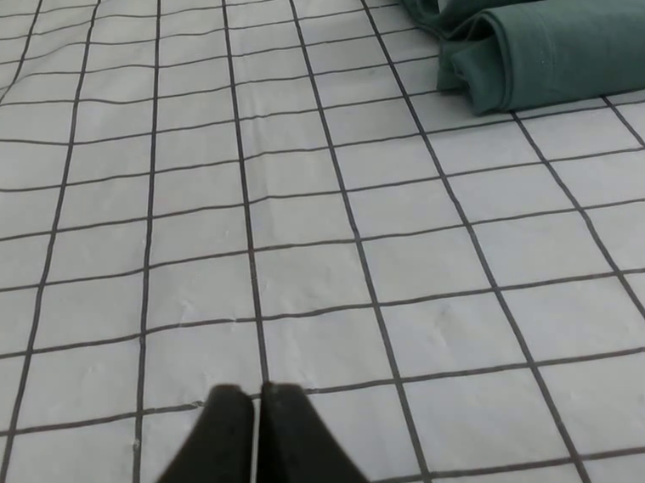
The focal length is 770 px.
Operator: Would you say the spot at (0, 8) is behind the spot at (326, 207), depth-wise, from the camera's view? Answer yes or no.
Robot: Yes
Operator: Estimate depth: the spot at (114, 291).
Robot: 13.0 in
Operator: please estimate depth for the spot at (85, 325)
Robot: 12.3 in
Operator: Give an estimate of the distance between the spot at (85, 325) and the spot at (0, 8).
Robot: 15.0 in
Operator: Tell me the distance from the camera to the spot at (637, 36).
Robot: 15.9 in
